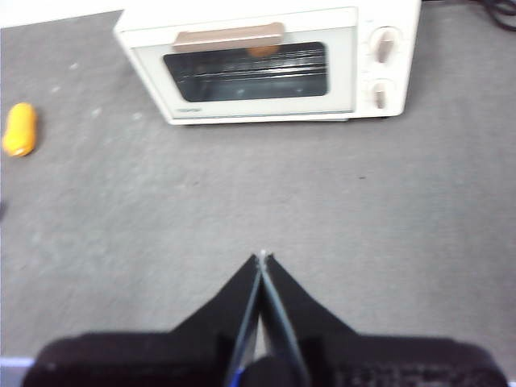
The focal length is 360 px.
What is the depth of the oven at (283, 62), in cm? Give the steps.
Real size ~ 36.7 cm
Edges: (131, 62), (410, 62)
Size in the image = 410 - 131 = 279 px
Distance from the camera = focal length * real size / size in the image = 360 * 36.7 / 279 = 47.4 cm
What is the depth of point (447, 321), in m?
0.398
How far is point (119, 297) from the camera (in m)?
0.484
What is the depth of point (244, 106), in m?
0.551
